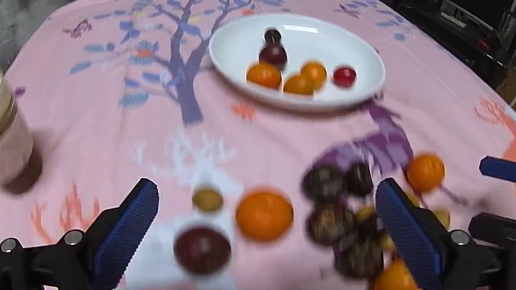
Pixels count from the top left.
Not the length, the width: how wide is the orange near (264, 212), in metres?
~0.043 metres
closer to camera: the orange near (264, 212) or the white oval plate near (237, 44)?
the orange
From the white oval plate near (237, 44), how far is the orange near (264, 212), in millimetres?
~285 millimetres
